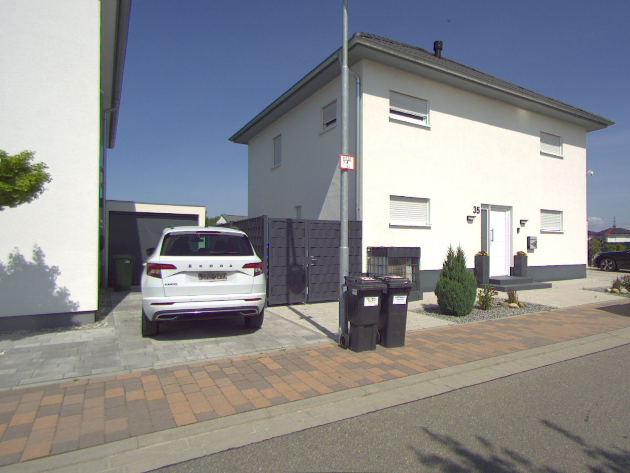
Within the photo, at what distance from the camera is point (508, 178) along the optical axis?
486 inches

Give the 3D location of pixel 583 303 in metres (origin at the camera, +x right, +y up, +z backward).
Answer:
(6.13, -1.47, -8.43)

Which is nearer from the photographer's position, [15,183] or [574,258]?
[15,183]

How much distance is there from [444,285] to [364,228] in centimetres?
262

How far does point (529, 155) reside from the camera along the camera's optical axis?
507 inches

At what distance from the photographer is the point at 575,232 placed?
1423cm

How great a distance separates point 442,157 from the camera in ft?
35.9

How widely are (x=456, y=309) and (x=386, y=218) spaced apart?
10.2ft

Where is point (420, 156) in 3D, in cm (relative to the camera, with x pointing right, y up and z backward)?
(290, 210, -1047)

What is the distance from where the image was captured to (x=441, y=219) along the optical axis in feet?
35.7

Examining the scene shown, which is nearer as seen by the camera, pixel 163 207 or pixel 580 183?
pixel 163 207

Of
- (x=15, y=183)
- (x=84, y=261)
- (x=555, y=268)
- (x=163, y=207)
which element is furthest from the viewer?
(x=555, y=268)

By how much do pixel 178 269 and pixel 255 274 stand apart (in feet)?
3.53

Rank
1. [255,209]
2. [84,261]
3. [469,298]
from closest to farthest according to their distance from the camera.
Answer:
[84,261] < [469,298] < [255,209]

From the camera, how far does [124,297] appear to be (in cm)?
928

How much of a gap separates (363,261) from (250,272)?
4388 millimetres

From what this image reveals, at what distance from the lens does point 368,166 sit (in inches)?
380

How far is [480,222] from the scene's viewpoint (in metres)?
11.8

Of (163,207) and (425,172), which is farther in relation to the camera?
(163,207)

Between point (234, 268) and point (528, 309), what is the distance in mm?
6116

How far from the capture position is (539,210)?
43.8ft

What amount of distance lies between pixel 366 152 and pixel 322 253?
2.72 metres

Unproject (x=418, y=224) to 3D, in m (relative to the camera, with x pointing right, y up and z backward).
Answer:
(2.84, 0.30, -10.44)
